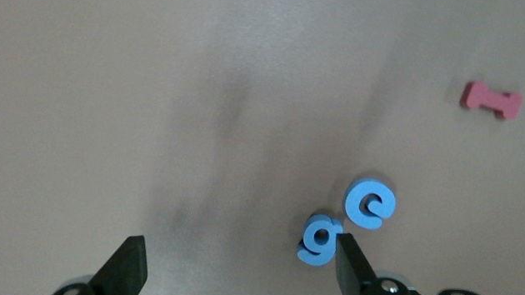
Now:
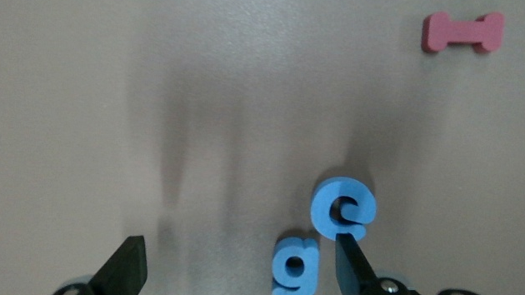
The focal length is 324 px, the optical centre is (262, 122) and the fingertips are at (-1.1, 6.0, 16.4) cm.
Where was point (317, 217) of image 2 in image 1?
[350, 204]
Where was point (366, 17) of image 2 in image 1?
[417, 71]
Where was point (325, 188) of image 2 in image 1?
[361, 184]
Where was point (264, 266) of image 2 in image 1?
[297, 232]
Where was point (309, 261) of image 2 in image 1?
[333, 235]
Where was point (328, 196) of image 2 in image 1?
[363, 190]
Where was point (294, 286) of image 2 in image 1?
[317, 251]
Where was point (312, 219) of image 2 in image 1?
[345, 204]
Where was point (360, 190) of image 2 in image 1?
[386, 192]
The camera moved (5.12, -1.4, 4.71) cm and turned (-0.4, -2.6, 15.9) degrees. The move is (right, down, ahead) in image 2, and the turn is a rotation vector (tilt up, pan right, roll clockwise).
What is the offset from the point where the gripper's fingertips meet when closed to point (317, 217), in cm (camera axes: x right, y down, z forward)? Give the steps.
Match in image 1: (350, 204)
Lens distortion: small
With the camera's turn undone = (350, 204) rotated by (0.4, 2.6, -15.9) degrees = (385, 173)
Disparity in x = 385 − 317 = 68 px
Pixels from centre = 385 − 262 = 123 px
Depth = (focal length × move right − pixels from centre × move ahead) ÷ disparity = (324 × 5.12 − 123 × 4.71) ÷ 68 = (1658.88 − 579.33) ÷ 68 = 1079.55 ÷ 68 = 15.9 cm
Right of the camera = (x − centre x) × depth ÷ focal length = (317 − 262) × 15.9 ÷ 324 = 2.7 cm
Down from the camera = (y − centre y) × depth ÷ focal length = (217 − 122) × 15.9 ÷ 324 = 4.7 cm
From the fingertips = (right, down, depth) − fingertips = (2.7, 4.7, 15.9) − (-1.1, 6.0, 16.4) = (3.8, -1.3, -0.5) cm
Between the fingers? maybe
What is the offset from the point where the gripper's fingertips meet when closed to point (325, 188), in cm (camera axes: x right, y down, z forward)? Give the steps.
Match in image 1: (361, 184)
Lens distortion: small
With the camera's turn undone = (361, 184) rotated by (0.4, 2.6, -15.9) degrees = (390, 151)
Disparity in x = 390 − 325 = 65 px
Pixels from centre = 390 − 262 = 128 px
Depth = (focal length × move right − pixels from centre × move ahead) ÷ disparity = (324 × 5.12 − 128 × 4.71) ÷ 65 = (1658.88 − 602.88) ÷ 65 = 1056 ÷ 65 = 16.2 cm
Right of the camera = (x − centre x) × depth ÷ focal length = (325 − 262) × 16.2 ÷ 324 = 3.1 cm
Down from the camera = (y − centre y) × depth ÷ focal length = (188 − 122) × 16.2 ÷ 324 = 3.3 cm
From the fingertips = (right, down, depth) − fingertips = (3.1, 3.3, 16.2) − (-1.1, 6.0, 16.4) = (4.2, -2.7, -0.2) cm
Between the fingers? no
